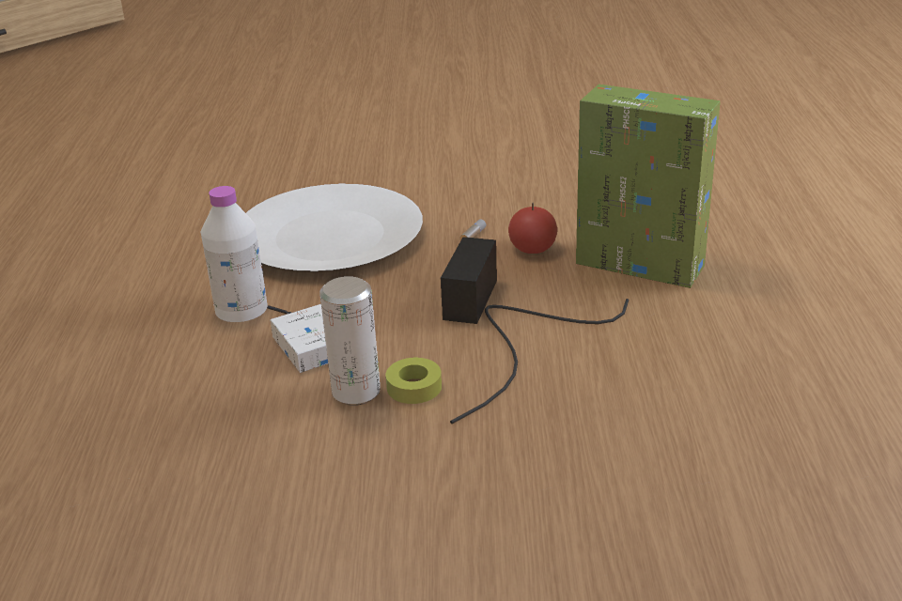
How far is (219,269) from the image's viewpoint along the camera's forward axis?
1.27m

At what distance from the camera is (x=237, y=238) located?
49.41 inches

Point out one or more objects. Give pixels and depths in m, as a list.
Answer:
- battery [474, 229]: 1.465 m
- box [302, 337]: 1.226 m

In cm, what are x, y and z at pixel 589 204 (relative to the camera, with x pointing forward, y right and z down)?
(134.5, 17.3, -12.0)

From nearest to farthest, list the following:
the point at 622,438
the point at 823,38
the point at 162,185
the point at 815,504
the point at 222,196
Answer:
the point at 815,504 → the point at 622,438 → the point at 222,196 → the point at 162,185 → the point at 823,38

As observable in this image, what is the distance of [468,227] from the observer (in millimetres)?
1498

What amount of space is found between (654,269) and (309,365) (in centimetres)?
44.9

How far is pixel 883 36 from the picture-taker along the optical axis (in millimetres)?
2125

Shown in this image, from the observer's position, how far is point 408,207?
152.0 centimetres

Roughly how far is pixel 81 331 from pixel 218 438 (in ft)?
0.98

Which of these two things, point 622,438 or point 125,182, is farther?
point 125,182

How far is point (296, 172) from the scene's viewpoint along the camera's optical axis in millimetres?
1680

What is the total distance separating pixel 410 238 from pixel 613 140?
310mm

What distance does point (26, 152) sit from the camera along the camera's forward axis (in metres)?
1.79

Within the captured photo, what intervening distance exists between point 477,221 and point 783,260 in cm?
40.7

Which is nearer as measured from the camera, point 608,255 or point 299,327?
point 299,327

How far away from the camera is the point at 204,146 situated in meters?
1.78

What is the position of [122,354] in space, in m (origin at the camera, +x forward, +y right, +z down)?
(1.259, -0.384, 0.063)
